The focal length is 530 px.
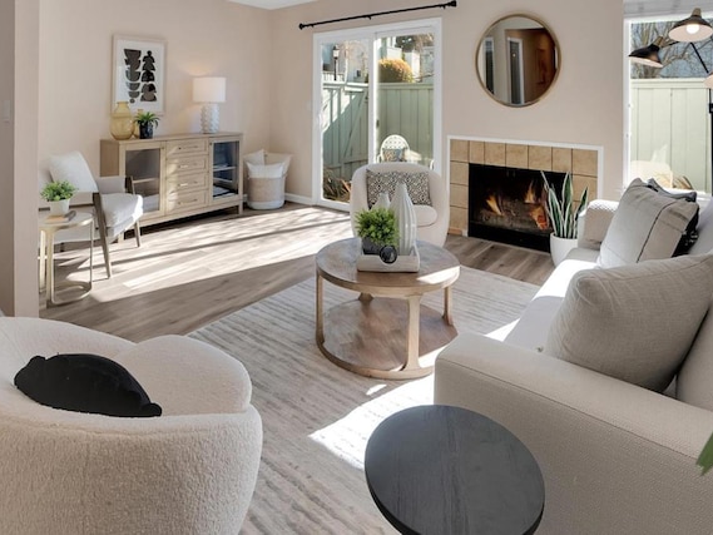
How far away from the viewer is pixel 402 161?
19.8ft

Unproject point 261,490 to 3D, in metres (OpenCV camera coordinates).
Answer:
(-0.32, 0.74, 1.76)

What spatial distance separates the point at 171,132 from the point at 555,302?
4976mm

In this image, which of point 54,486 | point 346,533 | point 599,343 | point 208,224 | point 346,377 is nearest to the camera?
point 54,486

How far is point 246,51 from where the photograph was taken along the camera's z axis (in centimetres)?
667

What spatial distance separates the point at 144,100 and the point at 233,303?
3221 millimetres

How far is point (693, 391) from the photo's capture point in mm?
1191

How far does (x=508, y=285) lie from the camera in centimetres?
397

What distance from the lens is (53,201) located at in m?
3.39

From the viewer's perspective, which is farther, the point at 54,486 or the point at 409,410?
the point at 409,410

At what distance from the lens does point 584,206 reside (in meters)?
4.44

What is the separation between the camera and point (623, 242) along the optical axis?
2291 mm

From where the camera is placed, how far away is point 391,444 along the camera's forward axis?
110 cm

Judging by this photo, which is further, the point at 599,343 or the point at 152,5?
the point at 152,5

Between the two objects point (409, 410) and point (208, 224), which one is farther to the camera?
point (208, 224)

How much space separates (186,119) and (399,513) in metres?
5.93

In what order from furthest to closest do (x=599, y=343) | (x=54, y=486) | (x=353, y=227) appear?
(x=353, y=227) → (x=599, y=343) → (x=54, y=486)

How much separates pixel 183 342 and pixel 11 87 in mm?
1918

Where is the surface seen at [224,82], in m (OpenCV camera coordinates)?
(-1.50, -2.11, 6.05)

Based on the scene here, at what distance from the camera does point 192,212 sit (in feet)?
19.1

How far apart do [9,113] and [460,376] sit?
8.48 feet

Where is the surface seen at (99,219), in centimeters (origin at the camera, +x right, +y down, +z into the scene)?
(-184, -34, 377)

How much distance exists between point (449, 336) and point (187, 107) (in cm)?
451
